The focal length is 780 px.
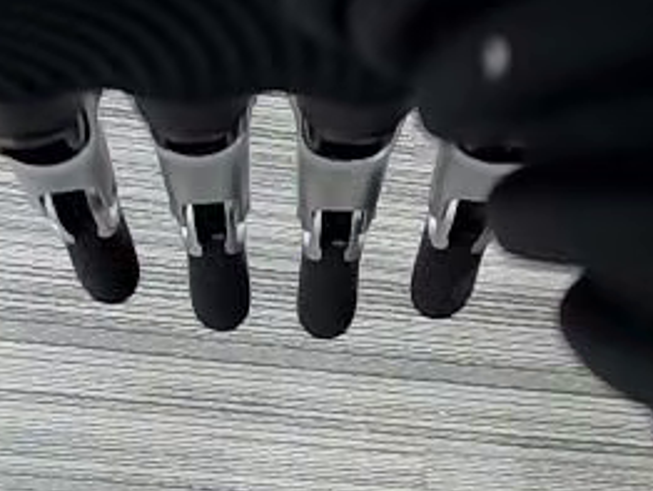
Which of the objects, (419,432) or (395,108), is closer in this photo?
(395,108)

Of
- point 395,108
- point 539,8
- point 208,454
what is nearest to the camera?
point 539,8

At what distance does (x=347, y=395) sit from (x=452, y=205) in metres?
0.50

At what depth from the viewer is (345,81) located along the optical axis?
0.266 ft

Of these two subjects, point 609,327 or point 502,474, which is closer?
point 609,327

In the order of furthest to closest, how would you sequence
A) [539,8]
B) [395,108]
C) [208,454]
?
[208,454]
[395,108]
[539,8]

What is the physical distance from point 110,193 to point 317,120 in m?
0.05

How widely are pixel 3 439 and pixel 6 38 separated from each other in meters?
0.54

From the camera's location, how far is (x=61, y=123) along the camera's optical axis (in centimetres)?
10.5

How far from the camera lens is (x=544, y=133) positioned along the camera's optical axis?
0.07 m

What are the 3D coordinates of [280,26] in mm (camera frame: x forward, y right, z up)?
(73, -4, 18)

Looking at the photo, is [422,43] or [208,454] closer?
[422,43]

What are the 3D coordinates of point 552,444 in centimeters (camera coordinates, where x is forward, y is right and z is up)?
(64.3, 18.9, -16.6)

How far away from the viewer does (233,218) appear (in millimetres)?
160

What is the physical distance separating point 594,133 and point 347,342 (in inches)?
23.25

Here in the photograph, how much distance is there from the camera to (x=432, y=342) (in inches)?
26.33

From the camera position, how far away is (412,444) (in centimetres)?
61.1

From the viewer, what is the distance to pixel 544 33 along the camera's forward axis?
0.06 metres

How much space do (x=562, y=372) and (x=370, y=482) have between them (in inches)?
8.02

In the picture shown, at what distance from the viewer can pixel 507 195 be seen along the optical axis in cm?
7.6

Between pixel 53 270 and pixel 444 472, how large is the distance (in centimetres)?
35.5

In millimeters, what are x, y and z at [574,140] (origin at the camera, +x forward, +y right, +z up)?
(64, 19, 7)

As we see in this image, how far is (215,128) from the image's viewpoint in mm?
123
